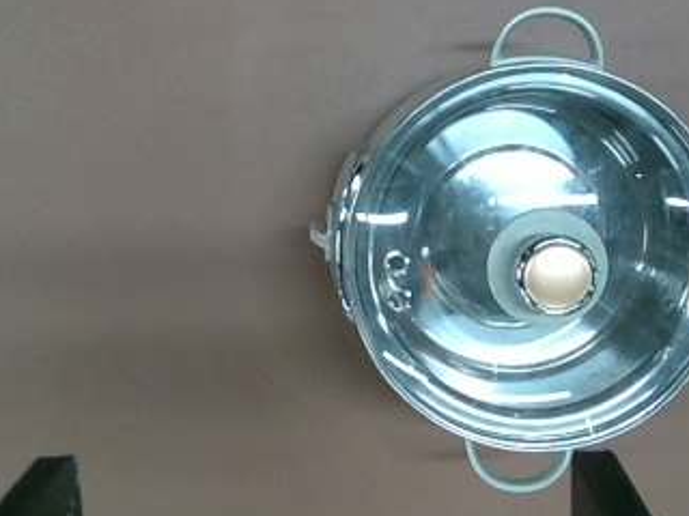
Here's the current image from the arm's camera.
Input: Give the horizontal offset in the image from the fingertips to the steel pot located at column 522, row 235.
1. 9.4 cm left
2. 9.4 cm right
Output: 2
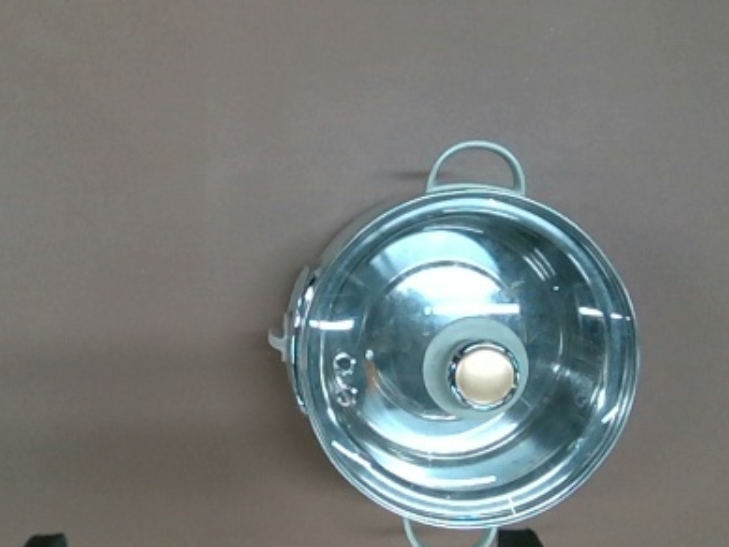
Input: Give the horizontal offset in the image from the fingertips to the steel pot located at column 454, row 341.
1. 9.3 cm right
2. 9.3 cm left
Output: 1
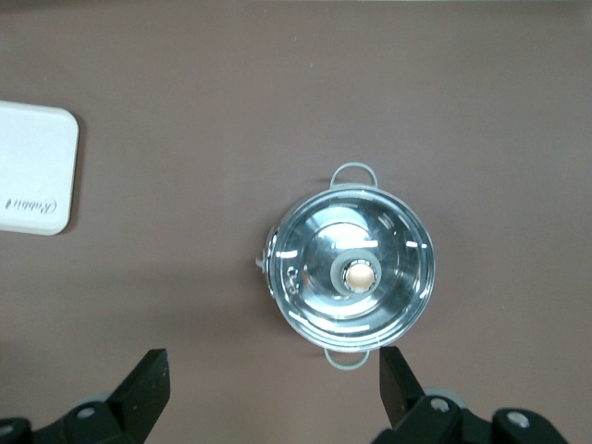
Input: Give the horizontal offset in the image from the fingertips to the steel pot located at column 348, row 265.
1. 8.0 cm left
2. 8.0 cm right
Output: 2
